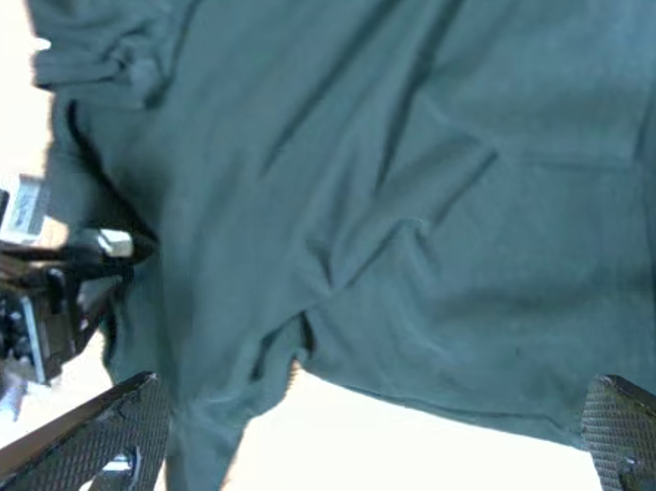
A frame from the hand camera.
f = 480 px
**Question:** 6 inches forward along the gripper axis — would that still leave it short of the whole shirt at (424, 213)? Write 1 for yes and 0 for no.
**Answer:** 1

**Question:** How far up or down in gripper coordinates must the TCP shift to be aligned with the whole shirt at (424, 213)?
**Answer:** Down 1.7 inches.

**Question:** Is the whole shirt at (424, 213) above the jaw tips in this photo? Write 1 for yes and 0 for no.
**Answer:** 1.

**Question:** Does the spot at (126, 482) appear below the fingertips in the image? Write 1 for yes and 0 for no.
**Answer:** 1.

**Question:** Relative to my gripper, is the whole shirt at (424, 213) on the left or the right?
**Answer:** Right.

